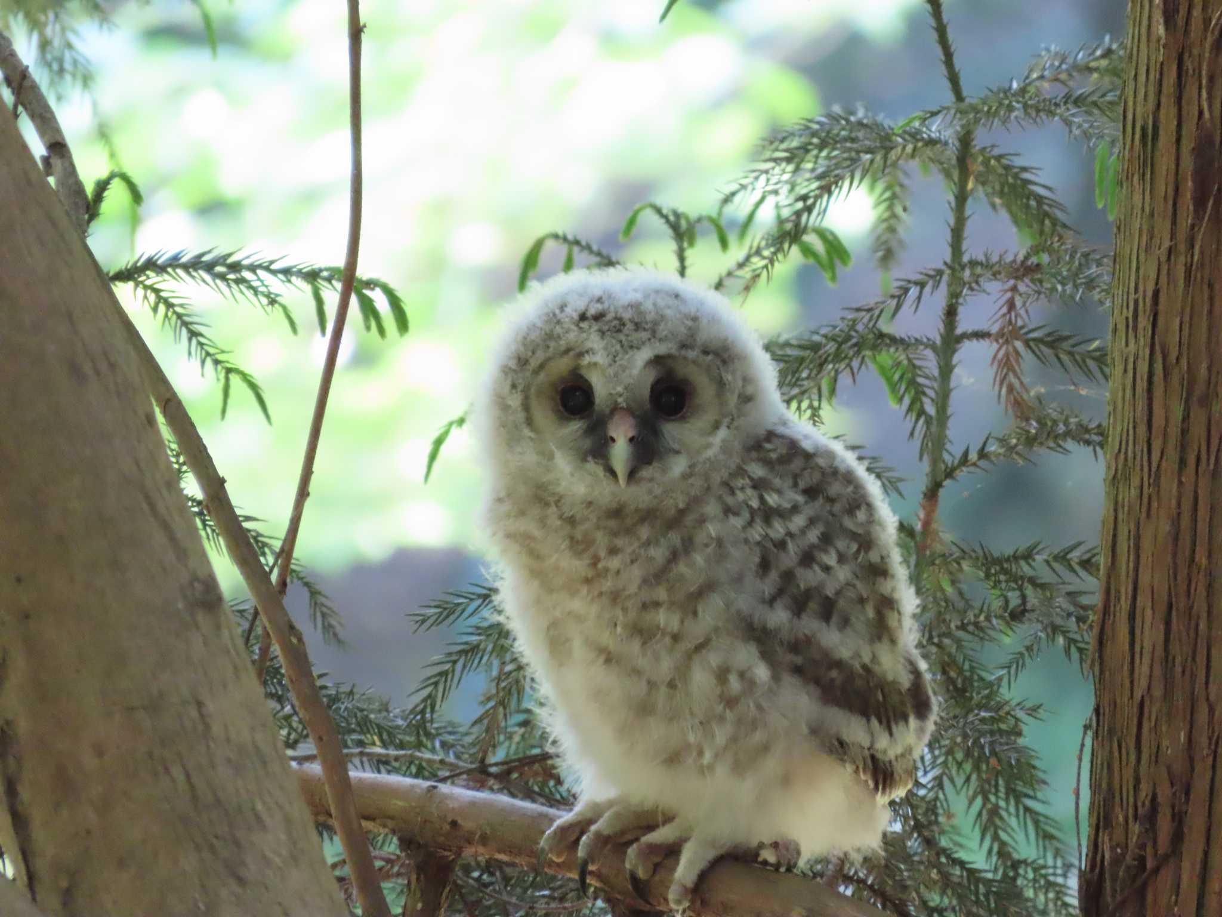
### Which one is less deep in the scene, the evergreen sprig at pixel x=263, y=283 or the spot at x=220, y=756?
The spot at x=220, y=756

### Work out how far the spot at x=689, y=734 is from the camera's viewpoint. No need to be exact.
27 inches

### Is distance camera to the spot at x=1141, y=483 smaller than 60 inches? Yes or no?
Yes

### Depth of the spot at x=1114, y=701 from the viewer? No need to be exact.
24 inches

